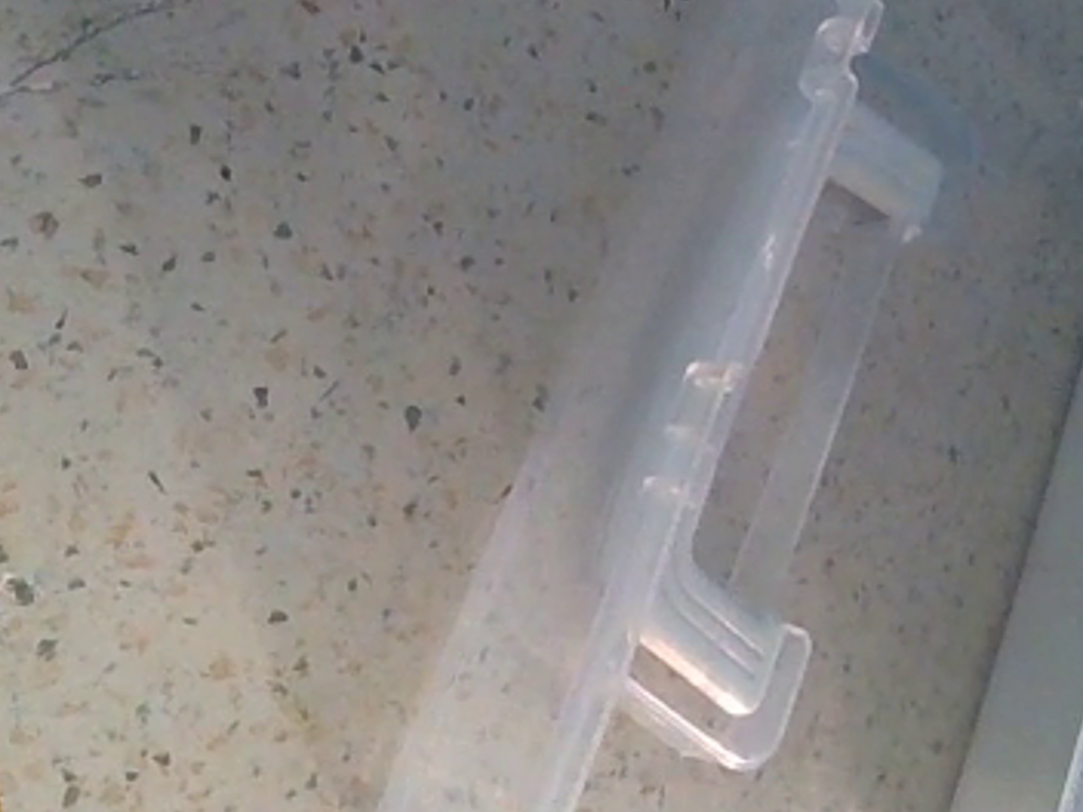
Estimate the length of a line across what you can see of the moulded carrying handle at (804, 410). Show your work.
Actual size ≈ 14.0 cm
Opposite edges: (689, 755), (898, 131)
Apparent size = √((898 − 689)² + (755 − 131)²) = 658 px
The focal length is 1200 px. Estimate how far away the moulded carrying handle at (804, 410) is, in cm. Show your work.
Distance from the camera = focal length × actual size / apparent size = 1200 × 14.0 / 658 = 25.5 cm
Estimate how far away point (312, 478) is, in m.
0.194
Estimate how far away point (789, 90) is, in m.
0.199
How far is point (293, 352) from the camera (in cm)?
19.2
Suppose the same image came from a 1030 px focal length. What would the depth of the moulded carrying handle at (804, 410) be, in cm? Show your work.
Distance from the camera = focal length × actual size / apparent size = 1030 × 14.0 / 658 = 21.9 cm
